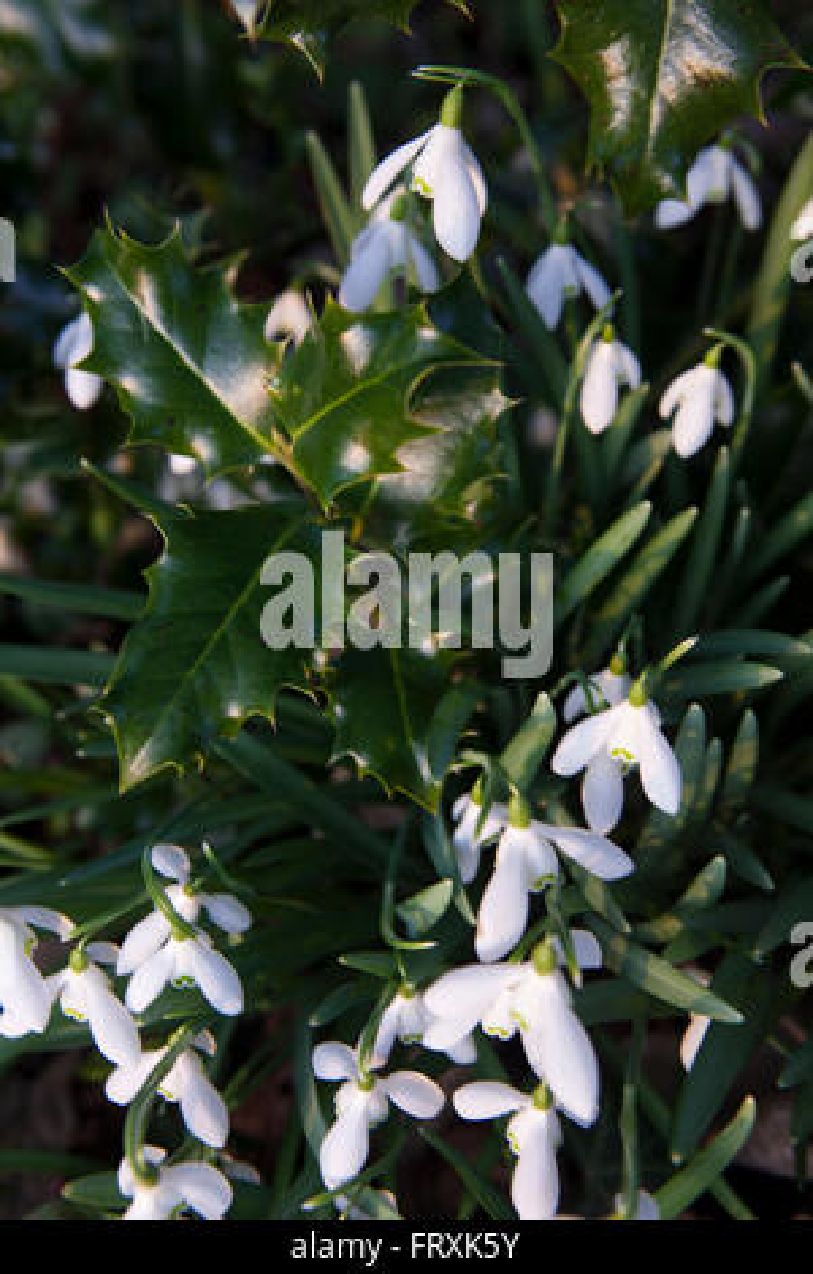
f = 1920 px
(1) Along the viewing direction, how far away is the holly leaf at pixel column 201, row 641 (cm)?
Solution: 33.2 cm
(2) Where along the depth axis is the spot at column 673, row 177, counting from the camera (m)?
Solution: 0.343 m
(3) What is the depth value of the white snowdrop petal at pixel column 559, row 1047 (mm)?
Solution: 300 mm
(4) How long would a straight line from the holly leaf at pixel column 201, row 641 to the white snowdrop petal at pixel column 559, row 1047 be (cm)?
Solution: 9.3 cm
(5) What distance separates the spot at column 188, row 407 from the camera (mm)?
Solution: 349 mm
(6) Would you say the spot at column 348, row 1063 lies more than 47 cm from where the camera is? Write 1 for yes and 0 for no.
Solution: 0
